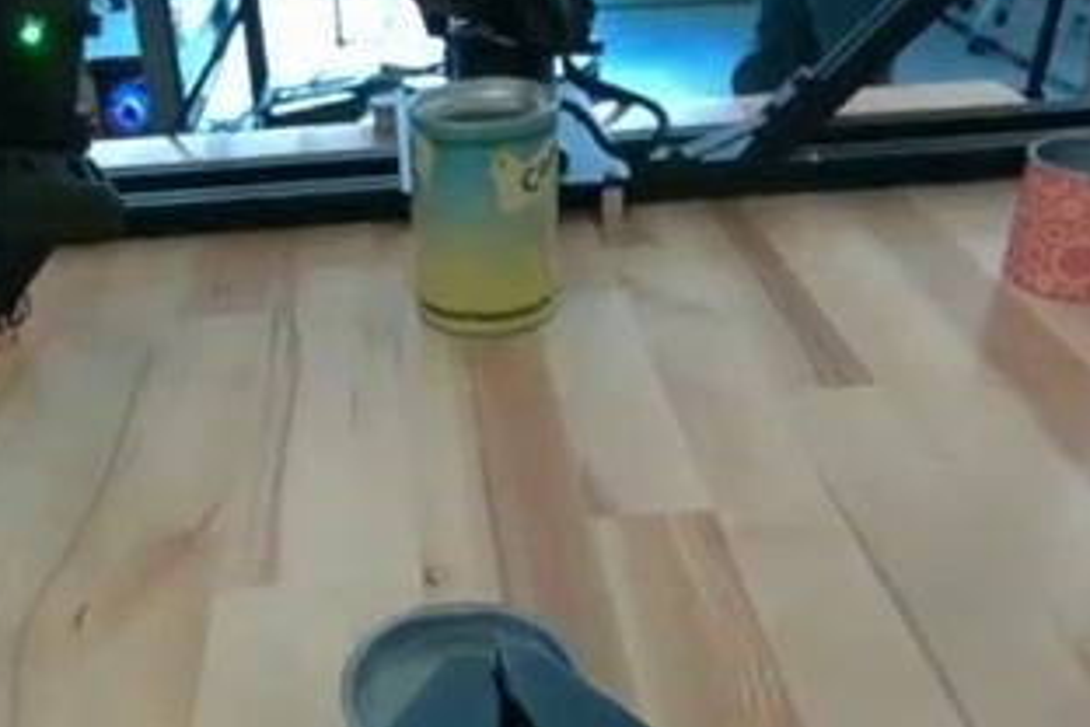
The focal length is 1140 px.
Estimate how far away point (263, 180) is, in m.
0.681
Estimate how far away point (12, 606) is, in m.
0.387
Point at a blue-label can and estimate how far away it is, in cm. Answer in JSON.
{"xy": [483, 120], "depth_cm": 48.1}
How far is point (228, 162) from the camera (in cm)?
69.4
